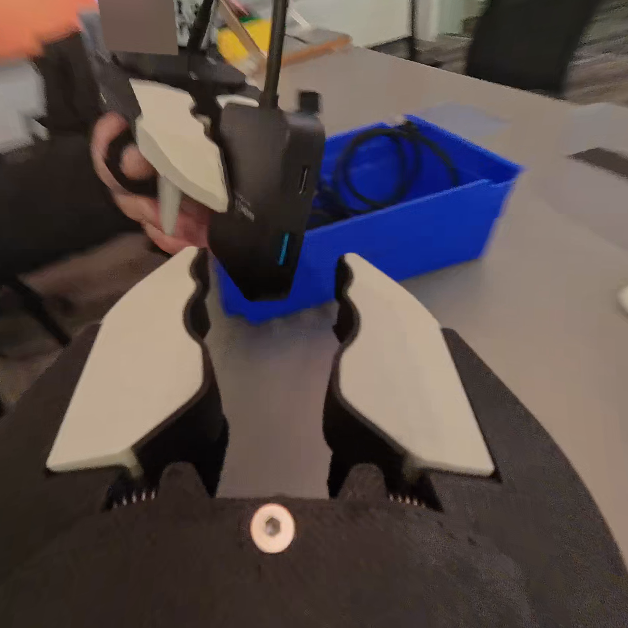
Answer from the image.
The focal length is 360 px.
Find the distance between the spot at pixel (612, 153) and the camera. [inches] 20.8 inches
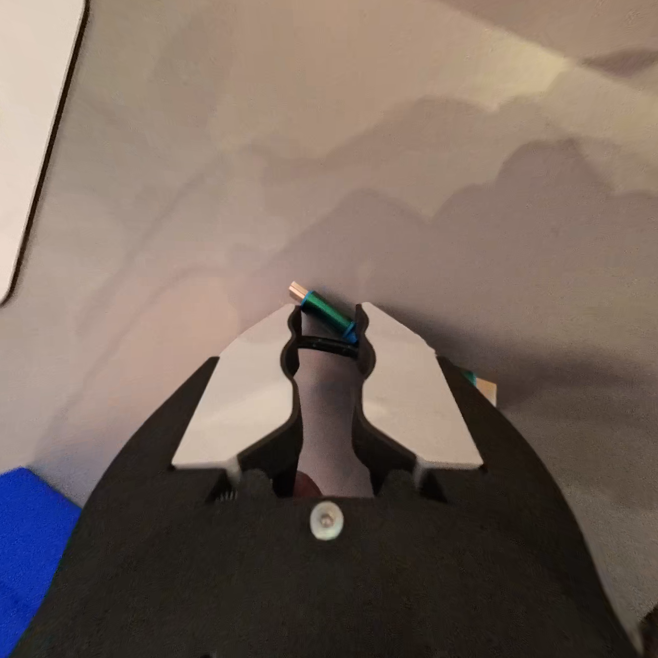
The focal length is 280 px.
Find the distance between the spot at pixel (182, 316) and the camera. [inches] 6.6 inches
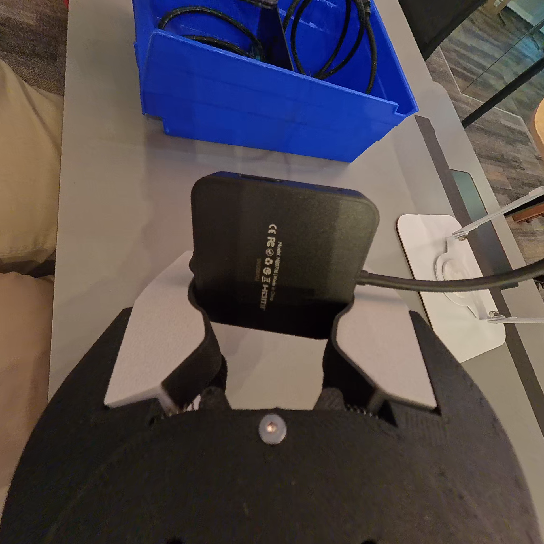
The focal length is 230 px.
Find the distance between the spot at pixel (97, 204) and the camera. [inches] 8.2 inches
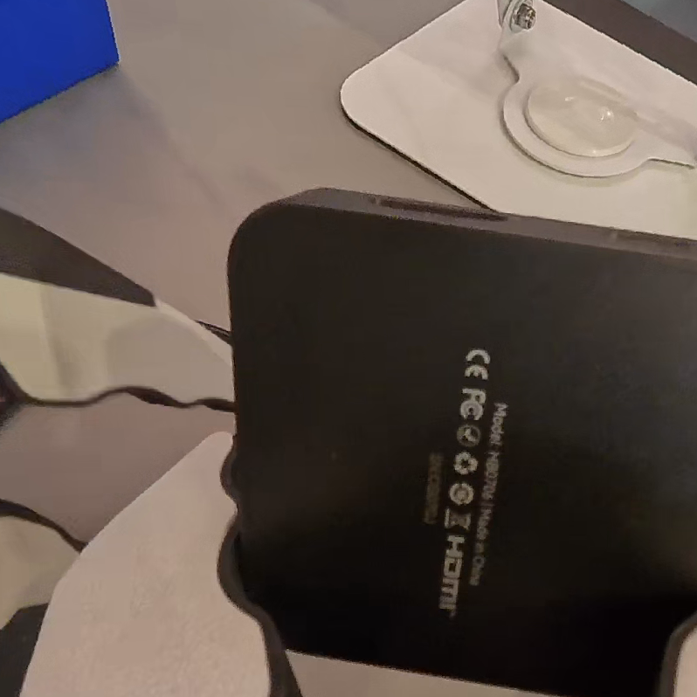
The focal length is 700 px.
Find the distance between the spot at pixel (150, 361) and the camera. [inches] 7.8 inches
